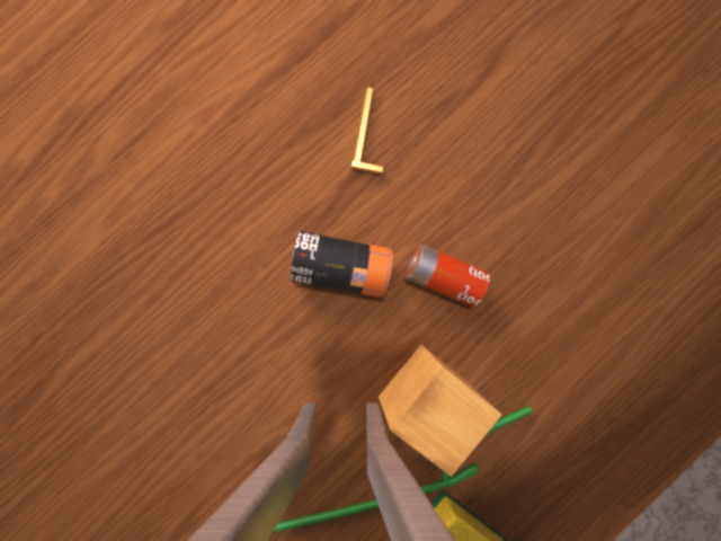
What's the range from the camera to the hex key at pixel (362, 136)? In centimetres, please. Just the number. 25.1
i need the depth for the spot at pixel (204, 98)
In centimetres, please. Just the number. 24.4
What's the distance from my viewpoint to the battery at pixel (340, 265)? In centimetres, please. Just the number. 22.8
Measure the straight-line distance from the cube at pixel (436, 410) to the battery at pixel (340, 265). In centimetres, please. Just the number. 10.5
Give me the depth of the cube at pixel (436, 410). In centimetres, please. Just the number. 22.5
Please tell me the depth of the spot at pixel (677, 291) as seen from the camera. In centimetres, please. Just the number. 28.9
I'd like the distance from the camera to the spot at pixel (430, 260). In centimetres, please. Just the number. 24.2
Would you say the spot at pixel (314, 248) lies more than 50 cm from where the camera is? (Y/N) N.
